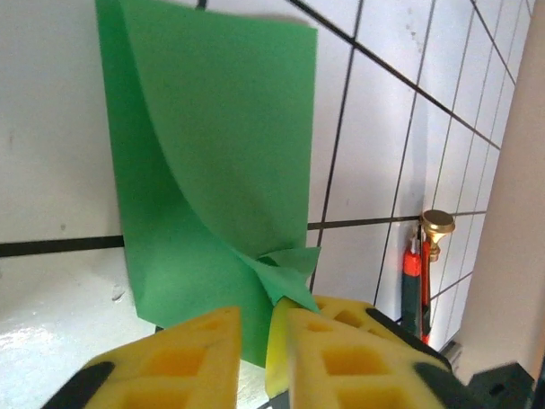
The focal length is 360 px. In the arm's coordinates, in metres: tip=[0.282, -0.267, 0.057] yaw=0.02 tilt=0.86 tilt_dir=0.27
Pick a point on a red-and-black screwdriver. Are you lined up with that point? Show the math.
Red-and-black screwdriver: at (410, 279)
Going straight down, the gripper lands at: (158, 269)
Error right in the picture ≈ 0.240 m
Error up in the picture ≈ -0.097 m
Picture right, in the arm's axes = (cos(yaw), sin(yaw)) = (cos(0.02), sin(0.02)) = (1.000, 0.020)
Picture up, in the arm's axes = (-sin(yaw), cos(yaw)) = (-0.020, 1.000)
Move = error right × picture right + error up × picture up = 0.240 × (1.000, 0.020) + (-0.097) × (-0.020, 1.000) = (0.242, -0.092) m
Target = tip + move = (0.282, -0.267) + (0.242, -0.092) = (0.524, -0.359) m
Length of the move = √(0.242² + (-0.092)²) = 0.259 m
Lined up (within 0.02 m)? 0.259 ≥ 0.02, so no
